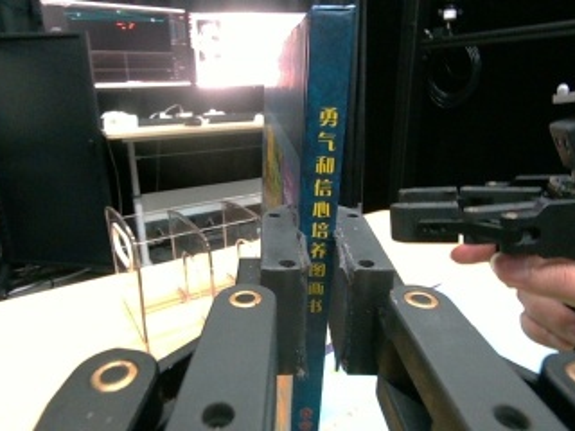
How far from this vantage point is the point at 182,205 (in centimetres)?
205.2

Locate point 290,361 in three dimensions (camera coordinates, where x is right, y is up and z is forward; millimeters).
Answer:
(0, -31, 83)

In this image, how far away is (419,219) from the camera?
23.7 centimetres

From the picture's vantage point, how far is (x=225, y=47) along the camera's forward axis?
192.8 centimetres

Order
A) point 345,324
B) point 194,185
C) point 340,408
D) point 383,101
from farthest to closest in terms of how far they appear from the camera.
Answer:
point 194,185 > point 383,101 > point 340,408 > point 345,324

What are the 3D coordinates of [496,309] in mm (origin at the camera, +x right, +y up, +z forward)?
(266, -120, 505)

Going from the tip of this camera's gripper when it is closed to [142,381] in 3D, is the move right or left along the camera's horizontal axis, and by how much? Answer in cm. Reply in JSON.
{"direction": "left", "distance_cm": 2.6}

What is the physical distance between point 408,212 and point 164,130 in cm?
144.0

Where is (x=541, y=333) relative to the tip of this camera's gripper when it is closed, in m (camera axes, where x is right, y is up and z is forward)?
(0.156, -0.068, 0.140)

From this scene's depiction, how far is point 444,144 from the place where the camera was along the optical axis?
5.615 ft

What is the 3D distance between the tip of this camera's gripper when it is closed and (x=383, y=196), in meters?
1.785

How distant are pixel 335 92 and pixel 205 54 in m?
2.019

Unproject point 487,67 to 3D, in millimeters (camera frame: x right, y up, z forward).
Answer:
(757, 562, 1501)

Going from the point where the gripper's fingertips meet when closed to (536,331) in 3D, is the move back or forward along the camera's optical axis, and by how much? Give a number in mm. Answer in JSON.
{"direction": "forward", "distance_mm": 143}

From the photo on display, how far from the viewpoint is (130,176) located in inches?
72.59

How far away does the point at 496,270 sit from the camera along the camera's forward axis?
0.740 feet

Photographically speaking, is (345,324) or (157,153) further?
(157,153)

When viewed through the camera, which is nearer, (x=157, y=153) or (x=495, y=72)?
(x=495, y=72)

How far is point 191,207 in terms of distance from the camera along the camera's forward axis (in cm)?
206.4

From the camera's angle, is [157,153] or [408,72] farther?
[157,153]

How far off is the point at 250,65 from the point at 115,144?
2.607ft

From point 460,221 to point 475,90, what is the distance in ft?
5.092

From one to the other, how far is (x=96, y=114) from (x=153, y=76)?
425mm

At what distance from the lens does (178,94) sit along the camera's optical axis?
196.9 centimetres

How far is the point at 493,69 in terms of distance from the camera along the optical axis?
1483 mm

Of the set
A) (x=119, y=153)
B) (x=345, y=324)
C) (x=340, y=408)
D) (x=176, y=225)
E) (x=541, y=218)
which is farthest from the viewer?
(x=119, y=153)

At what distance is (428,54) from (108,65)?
4.575ft
